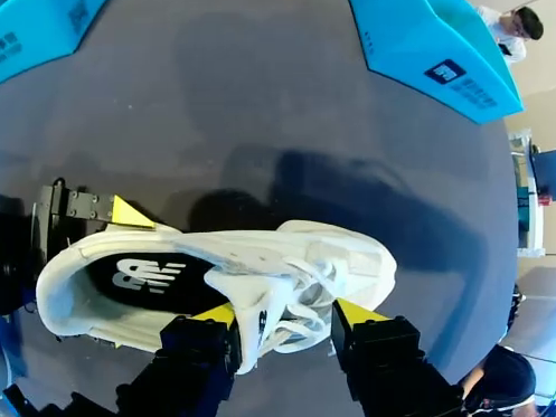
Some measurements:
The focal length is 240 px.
Query: I'd like the distance from the camera to pixel 312,16. I need it in cm.
Result: 26.1 centimeters
Query: How far does pixel 389,261 lie from the point of view of this shot (cm)?
Result: 20.1 centimeters
Query: Estimate depth: pixel 463,248. I need it in cm.
Result: 32.5 centimeters
